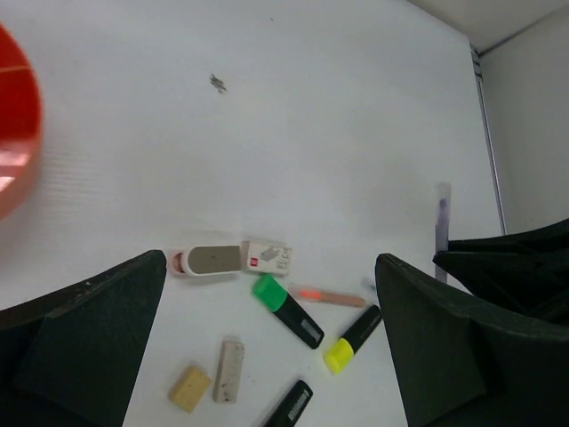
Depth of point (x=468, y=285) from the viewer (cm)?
30.2 cm
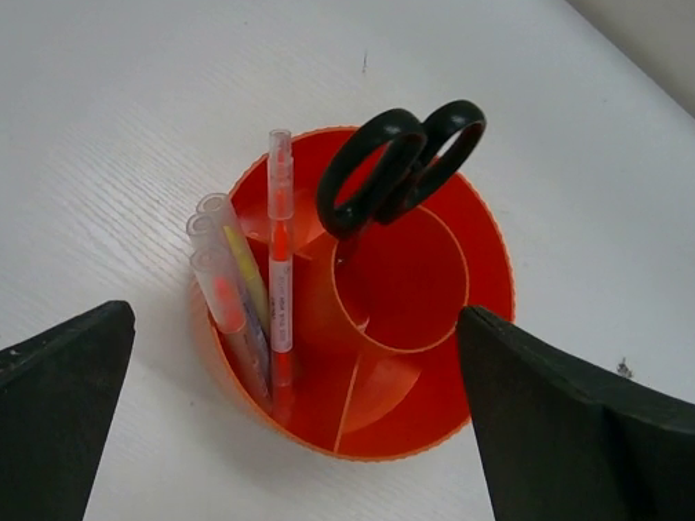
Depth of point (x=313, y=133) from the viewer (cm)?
24.0 cm
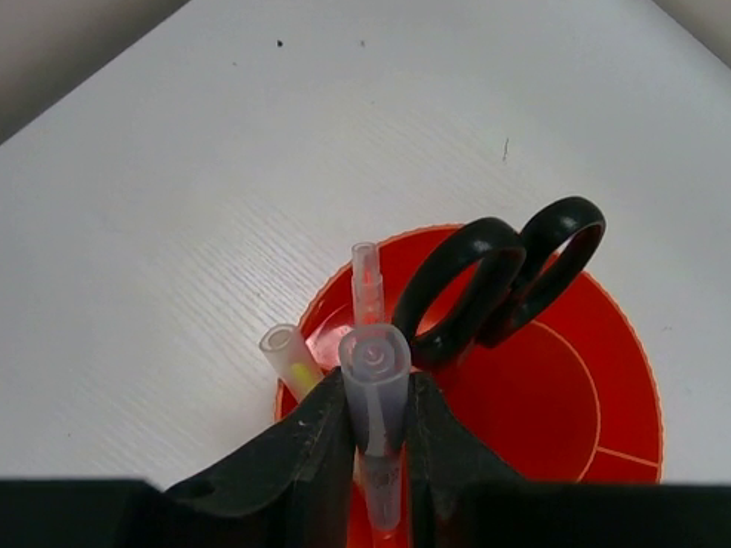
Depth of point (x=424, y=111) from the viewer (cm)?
35.5 cm
